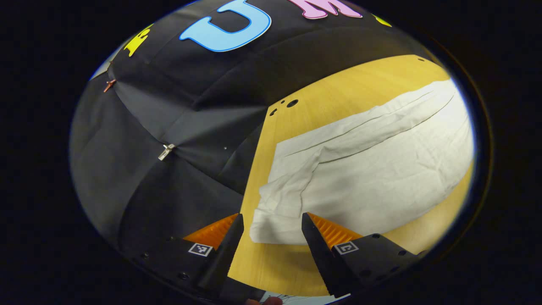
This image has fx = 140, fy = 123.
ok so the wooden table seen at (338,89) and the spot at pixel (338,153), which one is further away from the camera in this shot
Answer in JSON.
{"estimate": "wooden table seen at (338,89)"}

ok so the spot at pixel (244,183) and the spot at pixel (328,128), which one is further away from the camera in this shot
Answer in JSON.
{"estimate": "spot at pixel (244,183)"}

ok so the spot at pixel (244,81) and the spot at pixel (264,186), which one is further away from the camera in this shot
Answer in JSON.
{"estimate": "spot at pixel (244,81)"}

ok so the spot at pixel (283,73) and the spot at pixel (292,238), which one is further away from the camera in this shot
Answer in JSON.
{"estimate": "spot at pixel (283,73)"}

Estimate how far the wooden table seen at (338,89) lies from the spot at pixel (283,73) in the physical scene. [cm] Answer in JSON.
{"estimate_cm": 23.7}

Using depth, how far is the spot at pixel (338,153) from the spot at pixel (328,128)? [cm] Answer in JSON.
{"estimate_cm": 8.1}

